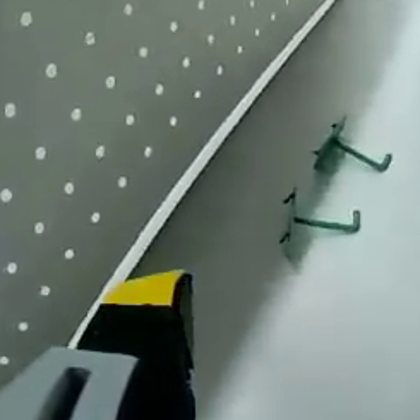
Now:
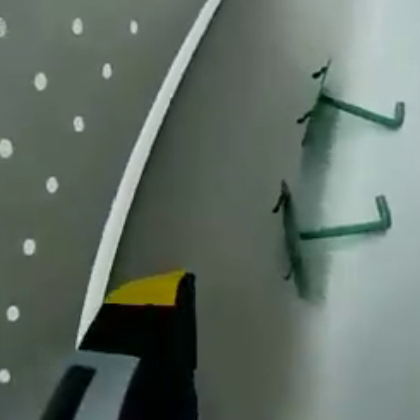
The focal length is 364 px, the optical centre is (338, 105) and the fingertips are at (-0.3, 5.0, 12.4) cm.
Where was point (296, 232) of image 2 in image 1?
[293, 217]
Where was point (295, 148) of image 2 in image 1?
[308, 169]
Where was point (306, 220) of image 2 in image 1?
[301, 212]
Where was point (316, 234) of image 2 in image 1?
[306, 221]
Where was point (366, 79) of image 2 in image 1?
[370, 133]
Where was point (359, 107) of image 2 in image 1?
[358, 151]
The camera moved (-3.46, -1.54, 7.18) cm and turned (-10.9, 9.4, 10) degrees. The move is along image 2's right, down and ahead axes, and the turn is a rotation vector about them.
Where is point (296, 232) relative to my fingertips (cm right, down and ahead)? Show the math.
Match in image 1: (293, 217)
Lens distortion: small
With the camera's turn undone = (293, 217) rotated by (10.9, -9.4, -10) degrees = (248, 158)
Disparity in y = 158 − 232 = -74 px
Pixels from centre = 158 − 105 = 53 px
Depth = (focal length × move down − pixels from centre × move ahead) / disparity = (364 × (-1.54) − 53 × 7.18) / (-74) = (-560.56 − 380.54) / (-74) = -941.1 / (-74) = 12.7 cm
Right of the camera ≈ -1.6 cm
Down from the camera ≈ 4.7 cm
From the fingertips = (right, down, depth) − fingertips = (-1.6, 4.7, 12.7) − (-0.3, 5.0, 12.4) = (-1.3, -0.3, 0.3) cm
If I closed now, would that point be between the fingertips? yes
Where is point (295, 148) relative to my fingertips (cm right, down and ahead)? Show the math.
Match in image 1: (308, 169)
Lens distortion: small
With the camera's turn undone = (308, 169) rotated by (10.9, -9.4, -10) degrees = (253, 110)
Disparity in x = 253 − 295 = -42 px
Pixels from centre = 253 − 338 = -85 px
Depth = (focal length × move right − pixels from centre × move ahead) / disparity = (364 × (-3.46) − (-85) × 7.18) / (-42) = (-1259.44 − (-610.3)) / (-42) = -649.14 / (-42) = 15.5 cm
Right of the camera = (x − centre x) × depth / focal length = (295 − 338) × 15.5 / 364 = -1.8 cm
Down from the camera = (y − centre y) × depth / focal length = (148 − 105) × 15.5 / 364 = 1.8 cm
From the fingertips = (right, down, depth) − fingertips = (-1.8, 1.8, 15.5) − (-0.3, 5.0, 12.4) = (-1.5, -3.2, 3.1) cm
If I closed now, would that point be between the fingertips? no
